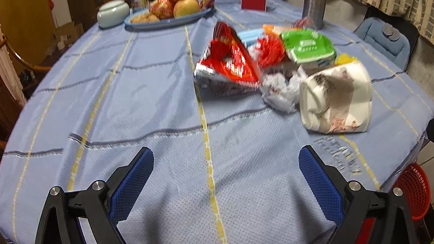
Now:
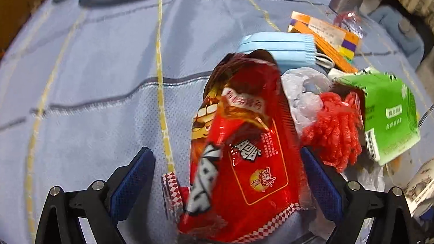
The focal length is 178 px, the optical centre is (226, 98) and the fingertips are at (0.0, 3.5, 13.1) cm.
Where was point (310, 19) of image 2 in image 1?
[273, 26]
